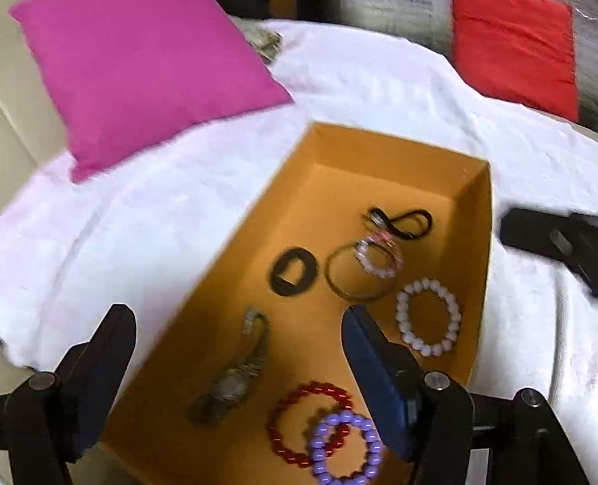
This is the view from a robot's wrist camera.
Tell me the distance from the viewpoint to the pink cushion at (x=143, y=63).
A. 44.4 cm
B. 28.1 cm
A
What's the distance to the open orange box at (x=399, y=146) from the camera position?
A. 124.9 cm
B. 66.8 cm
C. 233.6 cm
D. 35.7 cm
D
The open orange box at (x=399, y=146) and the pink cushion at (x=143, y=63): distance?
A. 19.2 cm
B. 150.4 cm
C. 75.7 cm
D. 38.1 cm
D
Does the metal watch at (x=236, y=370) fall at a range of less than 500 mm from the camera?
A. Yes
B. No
A
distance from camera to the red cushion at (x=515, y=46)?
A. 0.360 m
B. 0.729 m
B
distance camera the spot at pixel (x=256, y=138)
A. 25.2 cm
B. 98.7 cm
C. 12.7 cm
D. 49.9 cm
D
